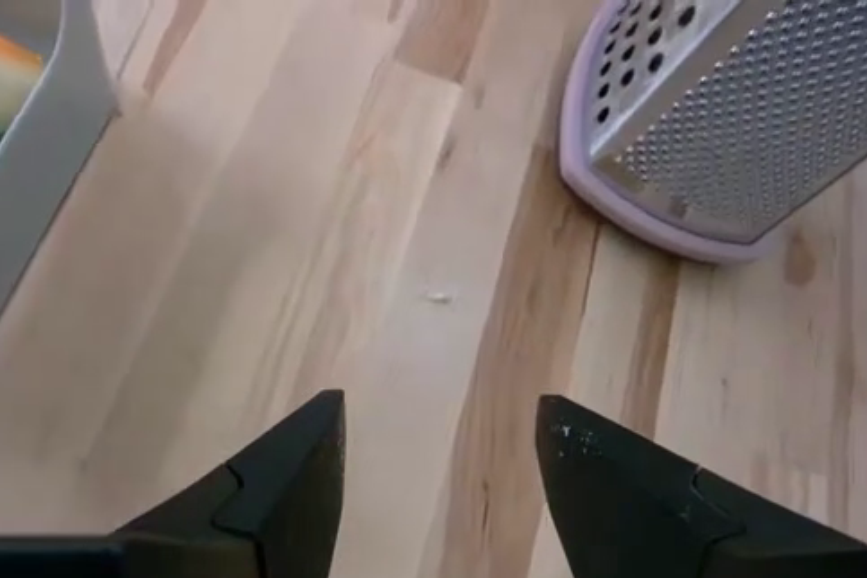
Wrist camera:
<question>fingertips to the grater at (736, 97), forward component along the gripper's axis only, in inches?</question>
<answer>6 in</answer>
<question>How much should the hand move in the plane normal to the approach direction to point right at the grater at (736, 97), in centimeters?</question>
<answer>right 13 cm, up 6 cm</answer>
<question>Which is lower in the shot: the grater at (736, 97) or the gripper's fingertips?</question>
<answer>the gripper's fingertips</answer>
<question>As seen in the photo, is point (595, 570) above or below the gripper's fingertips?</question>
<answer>below</answer>
